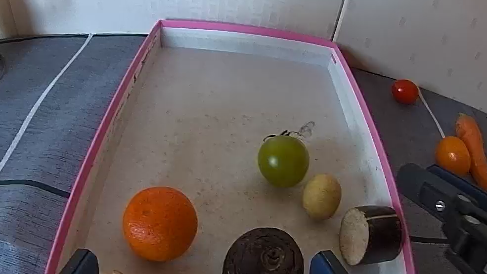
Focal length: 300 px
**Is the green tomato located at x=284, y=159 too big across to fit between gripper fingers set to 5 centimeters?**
No.

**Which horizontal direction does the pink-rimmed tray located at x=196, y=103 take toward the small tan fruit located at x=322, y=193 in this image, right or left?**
right

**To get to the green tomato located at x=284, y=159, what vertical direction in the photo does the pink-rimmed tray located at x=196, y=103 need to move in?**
down

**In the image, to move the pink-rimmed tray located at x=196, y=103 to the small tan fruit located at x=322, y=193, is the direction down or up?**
down

